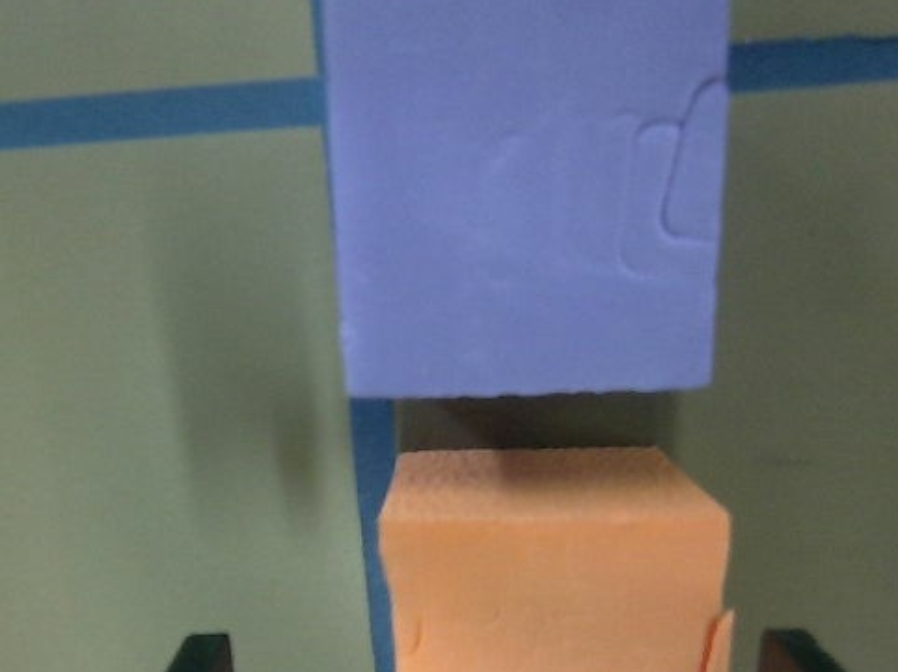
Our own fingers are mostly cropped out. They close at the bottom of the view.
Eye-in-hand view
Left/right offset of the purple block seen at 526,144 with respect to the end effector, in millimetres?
Lining my fingers up with the purple block seen at 526,144 takes a sideways move of 3 millimetres right.
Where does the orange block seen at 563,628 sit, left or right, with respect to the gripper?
The lateral correction needed for the orange block seen at 563,628 is to the right.
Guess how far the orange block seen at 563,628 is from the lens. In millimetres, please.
Looking through the camera, the orange block seen at 563,628 is about 149 millimetres away.
